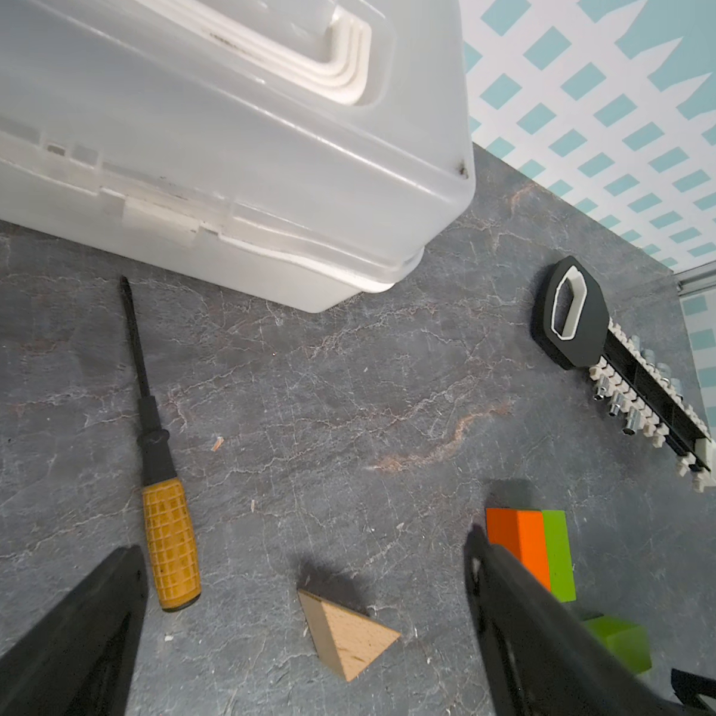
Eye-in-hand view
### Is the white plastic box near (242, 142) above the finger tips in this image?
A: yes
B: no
A

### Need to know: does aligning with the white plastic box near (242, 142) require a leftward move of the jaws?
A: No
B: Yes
B

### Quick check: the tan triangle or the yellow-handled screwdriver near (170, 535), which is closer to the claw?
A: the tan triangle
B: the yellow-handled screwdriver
B

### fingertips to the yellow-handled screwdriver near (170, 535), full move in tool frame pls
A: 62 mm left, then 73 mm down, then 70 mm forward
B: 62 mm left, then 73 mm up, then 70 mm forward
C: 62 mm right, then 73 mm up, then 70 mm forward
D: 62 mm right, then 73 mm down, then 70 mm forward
A

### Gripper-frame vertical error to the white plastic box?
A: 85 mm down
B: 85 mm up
B

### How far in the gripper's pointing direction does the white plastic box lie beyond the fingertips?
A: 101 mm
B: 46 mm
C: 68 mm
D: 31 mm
A

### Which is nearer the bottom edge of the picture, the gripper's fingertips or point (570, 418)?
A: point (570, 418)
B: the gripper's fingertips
B

